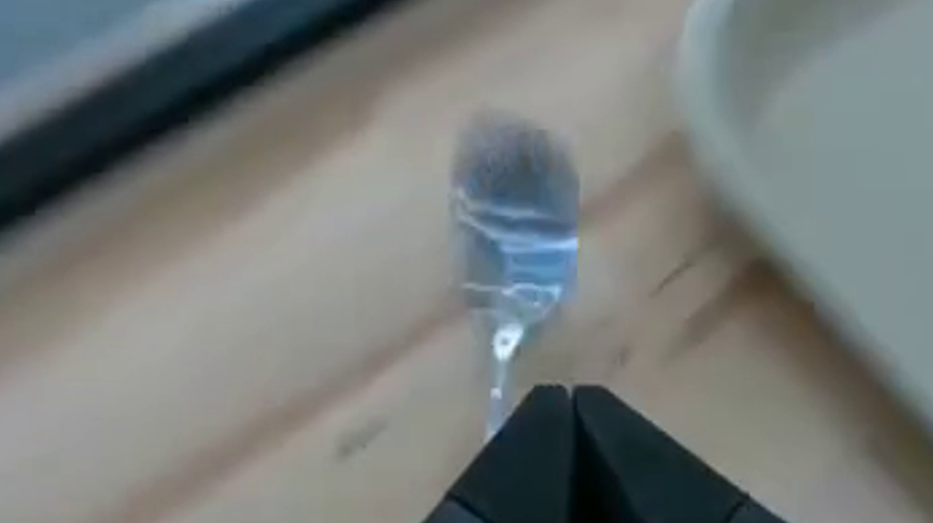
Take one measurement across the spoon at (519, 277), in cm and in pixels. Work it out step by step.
Physical size ≈ 3.2 cm
Edges: (459, 277), (575, 277)
Apparent size = 575 − 459 = 116 px
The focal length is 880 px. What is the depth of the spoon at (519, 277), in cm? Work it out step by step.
Depth = focal length × physical size / apparent size = 880 × 3.2 / 116 = 24.3 cm
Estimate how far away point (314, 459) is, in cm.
22.5
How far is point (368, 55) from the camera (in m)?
0.271
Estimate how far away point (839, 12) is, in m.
0.271
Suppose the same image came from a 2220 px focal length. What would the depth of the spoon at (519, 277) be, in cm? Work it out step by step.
Depth = focal length × physical size / apparent size = 2220 × 3.2 / 116 = 61.2 cm
